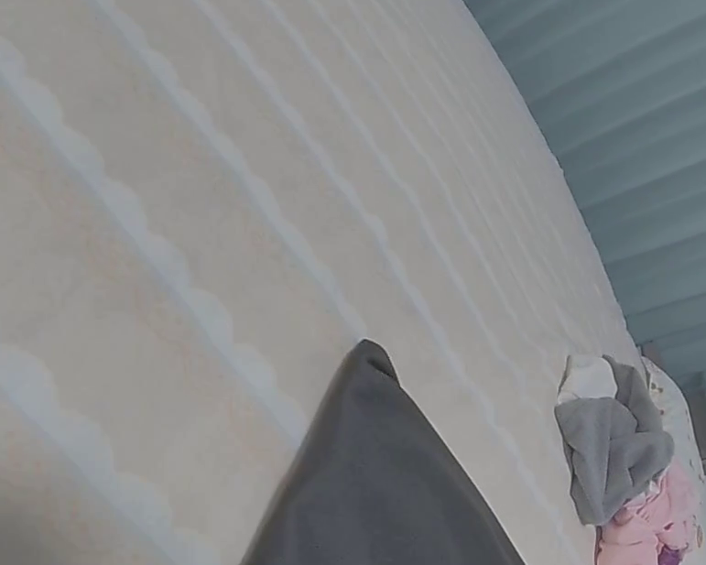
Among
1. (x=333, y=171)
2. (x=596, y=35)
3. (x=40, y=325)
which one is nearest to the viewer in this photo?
(x=40, y=325)

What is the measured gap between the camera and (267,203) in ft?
0.82

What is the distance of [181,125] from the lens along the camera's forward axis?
0.743 ft

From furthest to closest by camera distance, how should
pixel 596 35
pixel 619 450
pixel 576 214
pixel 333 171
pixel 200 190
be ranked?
pixel 596 35
pixel 576 214
pixel 619 450
pixel 333 171
pixel 200 190

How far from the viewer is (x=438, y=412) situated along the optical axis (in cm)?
29.8

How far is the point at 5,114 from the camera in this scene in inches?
6.18

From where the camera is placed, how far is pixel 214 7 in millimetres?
292

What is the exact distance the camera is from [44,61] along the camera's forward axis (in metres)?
0.18

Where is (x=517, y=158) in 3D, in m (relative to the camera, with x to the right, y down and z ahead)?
(0.266, -0.208, 0.786)

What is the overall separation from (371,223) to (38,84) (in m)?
0.21

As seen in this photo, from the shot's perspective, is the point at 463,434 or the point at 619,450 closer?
the point at 463,434

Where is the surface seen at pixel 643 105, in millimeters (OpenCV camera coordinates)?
(838, -556, 1317)

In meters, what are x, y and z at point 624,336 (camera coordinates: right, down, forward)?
(0.682, 0.102, 1.129)

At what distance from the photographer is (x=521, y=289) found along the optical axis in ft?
1.74

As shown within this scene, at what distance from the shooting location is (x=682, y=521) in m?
0.54

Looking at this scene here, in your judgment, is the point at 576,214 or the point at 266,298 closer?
the point at 266,298

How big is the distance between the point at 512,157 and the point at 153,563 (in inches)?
30.08

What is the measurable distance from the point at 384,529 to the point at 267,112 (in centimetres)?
24.0

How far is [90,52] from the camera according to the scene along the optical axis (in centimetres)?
20.2

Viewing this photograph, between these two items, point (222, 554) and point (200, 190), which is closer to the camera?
point (222, 554)

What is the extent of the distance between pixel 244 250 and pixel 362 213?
114mm

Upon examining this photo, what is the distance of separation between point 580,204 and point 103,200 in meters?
1.59

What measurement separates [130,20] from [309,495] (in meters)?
0.25
